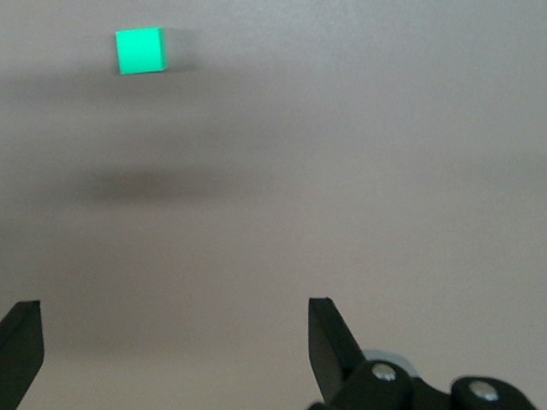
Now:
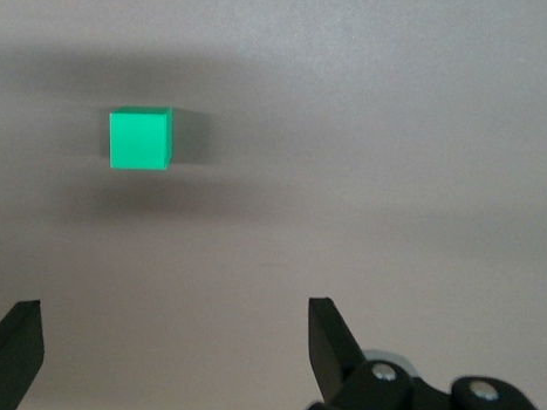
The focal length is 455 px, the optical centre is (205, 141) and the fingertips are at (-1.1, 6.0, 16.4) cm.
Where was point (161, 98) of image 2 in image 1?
[154, 21]
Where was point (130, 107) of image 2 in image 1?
[131, 28]
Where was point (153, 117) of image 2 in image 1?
[148, 30]
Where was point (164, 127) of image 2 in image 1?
[158, 38]
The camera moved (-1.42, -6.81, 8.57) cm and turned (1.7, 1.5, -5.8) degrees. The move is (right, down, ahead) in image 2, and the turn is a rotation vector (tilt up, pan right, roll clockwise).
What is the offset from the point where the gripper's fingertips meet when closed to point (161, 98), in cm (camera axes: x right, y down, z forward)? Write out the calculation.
Same point in image 1: (154, 21)
Lens distortion: small
Without the rotation = (154, 21) rotated by (-1.7, -1.5, 5.8) degrees = (154, 30)
Disparity in y = 30 - 98 = -68 px
Pixels from centre = 30 - 141 = -111 px
Depth = (focal length · move down - pixels from centre · move ahead) / disparity = (455 · (-6.81) - (-111) · 8.57) / (-68) = (-3098.55 - (-951.27)) / (-68) = -2147.28 / (-68) = 31.6 cm
Right of the camera = (x - centre x) · depth / focal length = (161 - 205) · 31.6 / 455 = -3.1 cm
Down from the camera = (y - centre y) · depth / focal length = (98 - 141) · 31.6 / 455 = -3.0 cm
From the fingertips = (right, down, depth) - fingertips = (-3.1, -3.0, 31.6) - (-1.1, 6.0, 16.4) = (-2.0, -9.0, 15.2) cm
Between the fingers? no
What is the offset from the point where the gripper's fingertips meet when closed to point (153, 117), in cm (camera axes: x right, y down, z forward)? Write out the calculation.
Same point in image 1: (148, 30)
Lens distortion: small
Without the rotation = (148, 30) rotated by (-1.7, -1.5, 5.8) degrees = (147, 38)
Disparity in y = 38 - 117 = -79 px
Pixels from centre = 38 - 141 = -103 px
Depth = (focal length · move down - pixels from centre · move ahead) / disparity = (455 · (-6.81) - (-103) · 8.57) / (-79) = (-3098.55 - (-882.71)) / (-79) = -2215.84 / (-79) = 28.0 cm
Right of the camera = (x - centre x) · depth / focal length = (153 - 205) · 28.0 / 455 = -3.2 cm
Down from the camera = (y - centre y) · depth / focal length = (117 - 141) · 28.0 / 455 = -1.5 cm
From the fingertips = (right, down, depth) - fingertips = (-3.2, -1.5, 28.0) - (-1.1, 6.0, 16.4) = (-2.1, -7.5, 11.6) cm
Between the fingers? no
